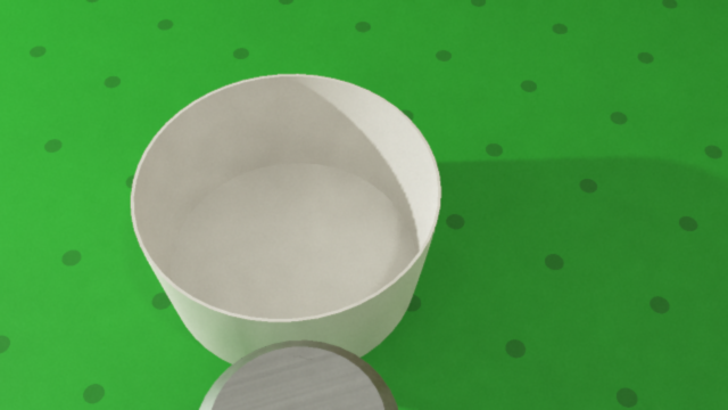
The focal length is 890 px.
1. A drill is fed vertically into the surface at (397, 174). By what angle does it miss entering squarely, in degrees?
84°.
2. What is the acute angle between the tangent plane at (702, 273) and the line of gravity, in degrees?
90°.
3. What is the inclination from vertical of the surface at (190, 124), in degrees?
5°.
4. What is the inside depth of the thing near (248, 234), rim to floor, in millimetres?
55 mm.
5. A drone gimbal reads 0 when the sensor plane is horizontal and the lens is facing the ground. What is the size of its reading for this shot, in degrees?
36°.
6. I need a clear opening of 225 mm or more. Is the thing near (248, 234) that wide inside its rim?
No.
